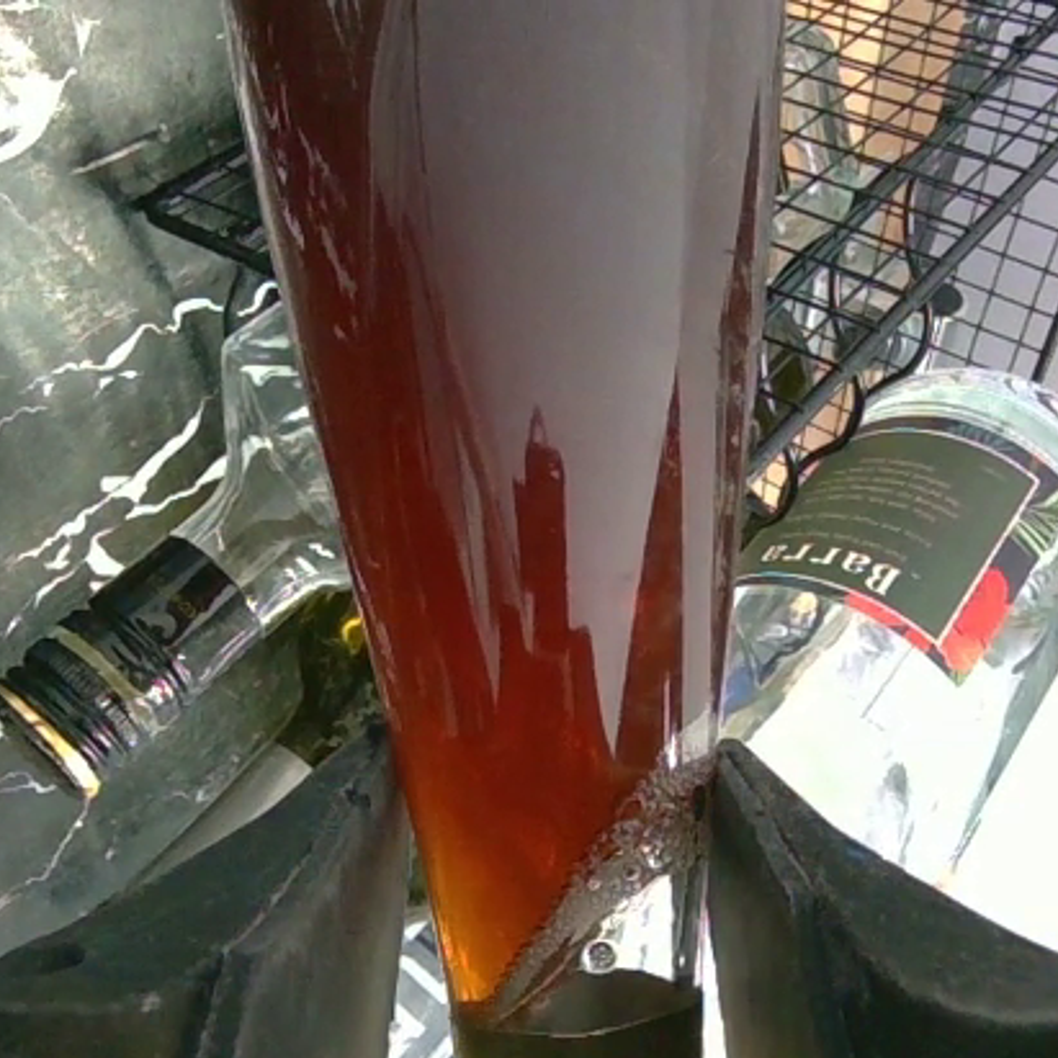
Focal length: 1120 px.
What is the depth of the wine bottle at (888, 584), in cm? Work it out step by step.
True size ≈ 8.4 cm
Edge pixels: (772, 524), (1056, 671)
Size in pixels = √((1056 - 772)² + (671 - 524)²) = 320 px
Distance from the camera = focal length × true size / size in pixels = 1120 × 8.4 / 320 = 29.4 cm
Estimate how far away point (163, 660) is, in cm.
21.4
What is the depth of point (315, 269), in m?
0.09
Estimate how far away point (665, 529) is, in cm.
9.8
